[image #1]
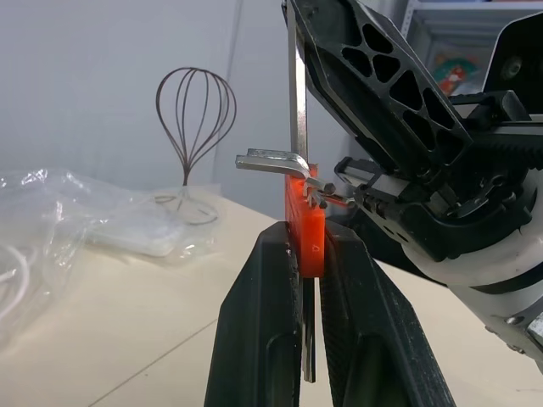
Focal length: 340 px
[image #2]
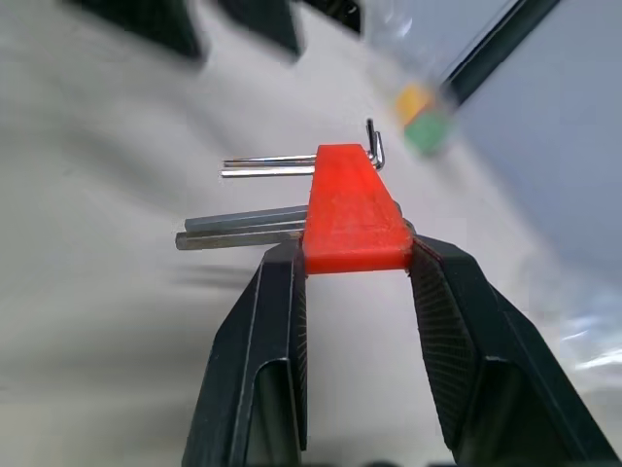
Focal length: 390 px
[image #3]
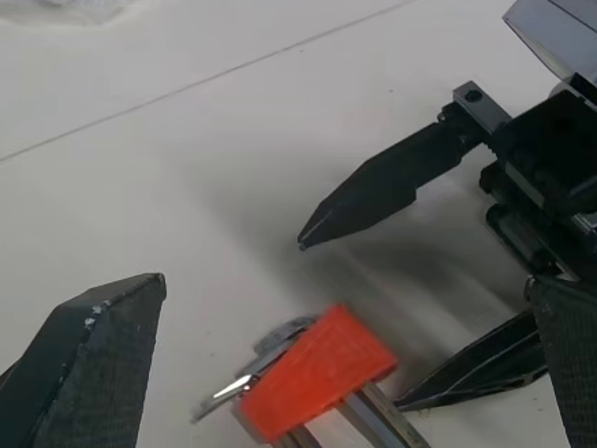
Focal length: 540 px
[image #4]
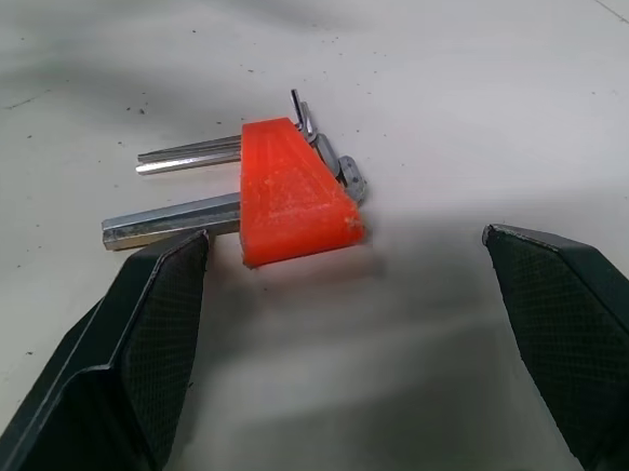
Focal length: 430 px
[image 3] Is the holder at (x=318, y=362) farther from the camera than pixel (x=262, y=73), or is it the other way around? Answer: pixel (x=262, y=73)
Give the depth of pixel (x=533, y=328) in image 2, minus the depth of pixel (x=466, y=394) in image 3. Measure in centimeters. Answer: -10.3 centimetres
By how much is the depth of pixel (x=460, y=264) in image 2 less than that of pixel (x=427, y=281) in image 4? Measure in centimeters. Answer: 2.9 centimetres
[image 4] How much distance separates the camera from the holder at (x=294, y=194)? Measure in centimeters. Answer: ~9.7 centimetres
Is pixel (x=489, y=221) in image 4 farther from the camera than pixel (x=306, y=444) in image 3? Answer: no
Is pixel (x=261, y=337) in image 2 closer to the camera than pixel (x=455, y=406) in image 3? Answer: yes
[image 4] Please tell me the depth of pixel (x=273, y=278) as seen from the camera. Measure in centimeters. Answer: ~10.3 centimetres
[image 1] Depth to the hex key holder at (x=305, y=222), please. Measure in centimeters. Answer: ~7.9 centimetres
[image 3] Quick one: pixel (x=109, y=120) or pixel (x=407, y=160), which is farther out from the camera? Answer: pixel (x=109, y=120)
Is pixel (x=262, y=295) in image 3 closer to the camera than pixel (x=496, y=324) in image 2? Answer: no
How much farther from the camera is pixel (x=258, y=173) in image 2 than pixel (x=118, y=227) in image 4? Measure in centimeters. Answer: 2.5 centimetres
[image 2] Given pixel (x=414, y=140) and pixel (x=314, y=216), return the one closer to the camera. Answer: pixel (x=314, y=216)
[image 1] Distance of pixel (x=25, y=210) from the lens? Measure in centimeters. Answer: ~42.1 centimetres
